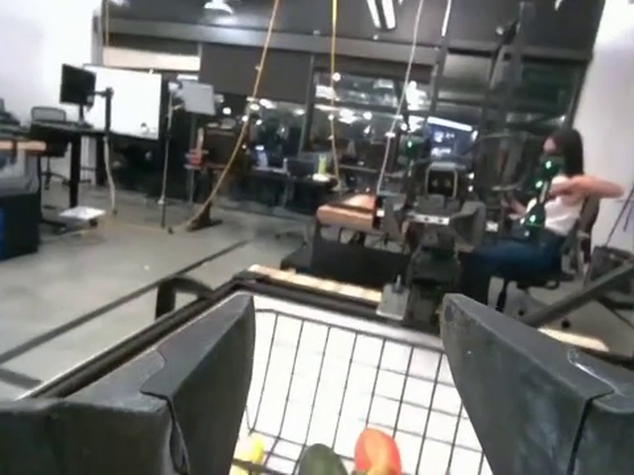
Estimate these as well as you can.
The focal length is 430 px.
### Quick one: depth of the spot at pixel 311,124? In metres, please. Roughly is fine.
Roughly 4.5m.

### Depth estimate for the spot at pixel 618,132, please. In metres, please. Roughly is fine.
Roughly 4.1m.

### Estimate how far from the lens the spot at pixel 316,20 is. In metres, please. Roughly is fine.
Roughly 4.4m.

